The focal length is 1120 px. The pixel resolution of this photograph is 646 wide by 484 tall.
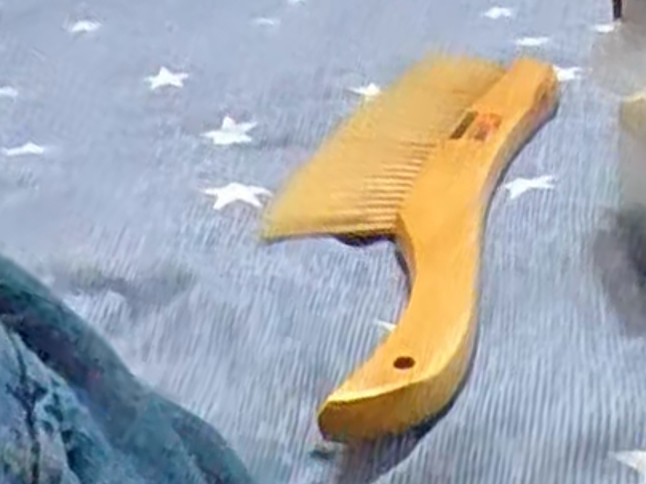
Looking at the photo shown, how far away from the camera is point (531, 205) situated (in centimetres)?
54.4

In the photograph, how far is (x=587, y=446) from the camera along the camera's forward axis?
384 millimetres

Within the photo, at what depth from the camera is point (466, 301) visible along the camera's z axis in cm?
43.8

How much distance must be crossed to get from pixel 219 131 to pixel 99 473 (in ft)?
1.543

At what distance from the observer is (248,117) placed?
70.3 cm

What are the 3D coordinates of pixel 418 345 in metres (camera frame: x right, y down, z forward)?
(0.035, 0.038, 0.413)

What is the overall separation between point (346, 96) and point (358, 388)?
339 millimetres

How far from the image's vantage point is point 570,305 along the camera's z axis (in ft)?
1.511

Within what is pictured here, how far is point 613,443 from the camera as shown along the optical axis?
38.3 centimetres

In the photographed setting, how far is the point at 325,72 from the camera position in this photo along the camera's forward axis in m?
0.743

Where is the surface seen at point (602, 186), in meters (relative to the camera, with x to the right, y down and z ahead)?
(0.141, -0.028, 0.555)

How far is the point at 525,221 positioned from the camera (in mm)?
528

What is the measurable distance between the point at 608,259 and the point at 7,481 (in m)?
0.341

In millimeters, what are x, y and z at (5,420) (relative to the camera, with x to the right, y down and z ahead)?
(-56, 32, 208)

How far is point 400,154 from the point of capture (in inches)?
22.83
